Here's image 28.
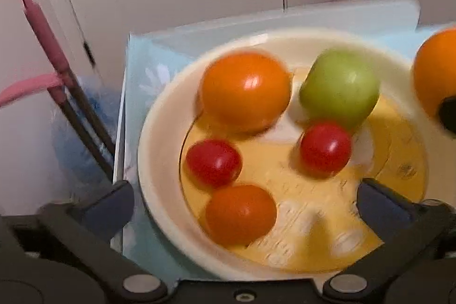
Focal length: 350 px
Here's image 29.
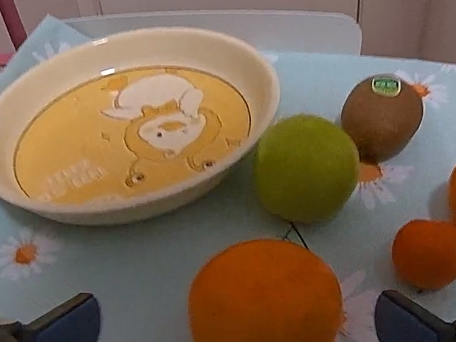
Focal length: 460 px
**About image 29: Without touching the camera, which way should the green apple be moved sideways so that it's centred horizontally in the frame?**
left

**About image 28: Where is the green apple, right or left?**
right

